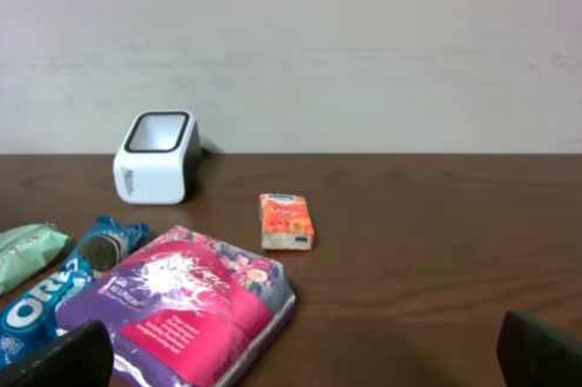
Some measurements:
Which of the two, the purple package at (191, 303) or the blue packet at (20, 329), is farther from the gripper's fingertips right now?
1. the purple package 2. the blue packet
2. the blue packet
What is the camera-frame offset (left/right, up/down, forward/back) of the purple package at (191, 303) relative to the orange Kleenex pack at (286, 219)?
1. left 2.3 inches, down 2.1 inches, back 5.2 inches 2. right 2.3 inches, down 2.1 inches, back 5.2 inches 3. left 2.3 inches, up 2.1 inches, back 5.2 inches 4. right 2.3 inches, up 2.1 inches, back 5.2 inches
1. left 2.3 inches, down 2.1 inches, back 5.2 inches
